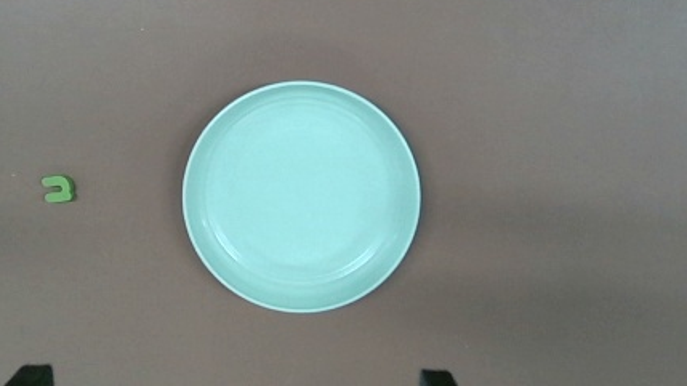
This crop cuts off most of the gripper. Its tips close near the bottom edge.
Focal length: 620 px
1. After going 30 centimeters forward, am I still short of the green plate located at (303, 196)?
Yes
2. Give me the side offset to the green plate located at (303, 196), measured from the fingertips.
For the green plate located at (303, 196): 3.2 centimeters to the right.
